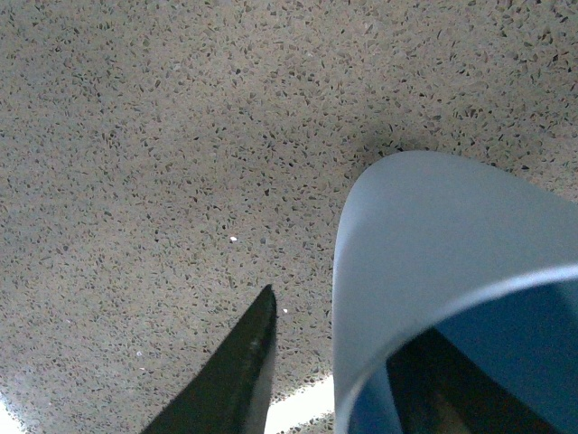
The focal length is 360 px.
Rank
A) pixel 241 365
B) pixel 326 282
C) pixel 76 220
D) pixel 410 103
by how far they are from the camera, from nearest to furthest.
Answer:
pixel 241 365 → pixel 410 103 → pixel 326 282 → pixel 76 220

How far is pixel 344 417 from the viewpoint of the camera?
2.77 inches

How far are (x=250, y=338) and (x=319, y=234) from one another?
0.340 feet

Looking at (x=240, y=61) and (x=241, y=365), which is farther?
(x=240, y=61)

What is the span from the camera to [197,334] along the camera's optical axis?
19.9cm

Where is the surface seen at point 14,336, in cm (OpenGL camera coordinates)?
(-17.5, -7.3, -22.8)

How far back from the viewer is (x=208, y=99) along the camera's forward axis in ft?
0.58

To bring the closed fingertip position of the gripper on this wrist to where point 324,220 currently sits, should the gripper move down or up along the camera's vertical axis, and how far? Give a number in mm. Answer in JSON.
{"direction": "up", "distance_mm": 22}

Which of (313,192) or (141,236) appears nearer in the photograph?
(313,192)

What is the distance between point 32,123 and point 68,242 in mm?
69

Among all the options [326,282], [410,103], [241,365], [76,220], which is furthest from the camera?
[76,220]

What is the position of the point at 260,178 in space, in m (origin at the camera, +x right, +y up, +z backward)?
(-0.014, 0.021, -0.177)

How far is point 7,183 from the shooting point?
8.24 inches

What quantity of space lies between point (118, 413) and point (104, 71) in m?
0.20

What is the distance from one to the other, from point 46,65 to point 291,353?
0.662 feet

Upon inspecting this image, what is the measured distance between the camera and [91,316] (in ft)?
0.70

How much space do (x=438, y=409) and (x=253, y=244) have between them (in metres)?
0.13

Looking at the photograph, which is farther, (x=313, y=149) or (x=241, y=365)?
(x=313, y=149)

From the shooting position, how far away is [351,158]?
166 mm

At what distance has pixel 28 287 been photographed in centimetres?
21.9

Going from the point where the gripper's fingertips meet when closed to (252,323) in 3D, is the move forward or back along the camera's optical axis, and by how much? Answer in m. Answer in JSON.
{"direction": "back", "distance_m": 0.020}

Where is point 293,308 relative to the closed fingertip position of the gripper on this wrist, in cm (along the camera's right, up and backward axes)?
(-0.6, -2.3, -8.3)

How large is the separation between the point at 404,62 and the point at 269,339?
0.431 ft

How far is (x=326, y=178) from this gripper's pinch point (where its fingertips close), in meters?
0.08

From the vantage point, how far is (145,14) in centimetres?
17.6

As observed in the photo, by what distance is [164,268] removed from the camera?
0.20 m

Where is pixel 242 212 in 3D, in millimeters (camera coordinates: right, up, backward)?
(-23, 5, -182)
